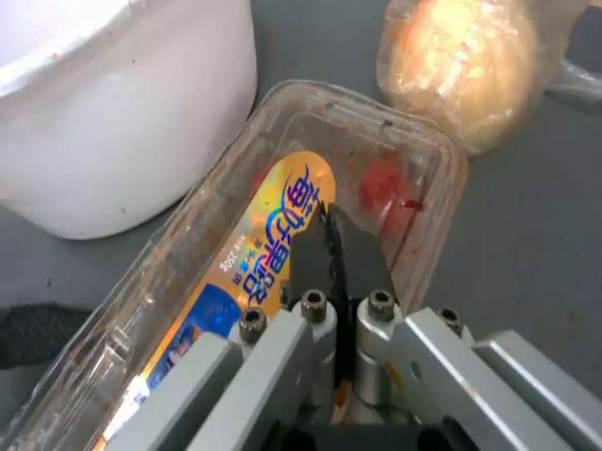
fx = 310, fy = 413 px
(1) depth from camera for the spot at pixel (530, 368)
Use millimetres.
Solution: 67
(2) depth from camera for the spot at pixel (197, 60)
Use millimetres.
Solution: 171
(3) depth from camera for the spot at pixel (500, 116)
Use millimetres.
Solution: 153
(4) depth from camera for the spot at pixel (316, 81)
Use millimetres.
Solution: 223
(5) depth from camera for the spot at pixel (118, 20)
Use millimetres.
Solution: 129
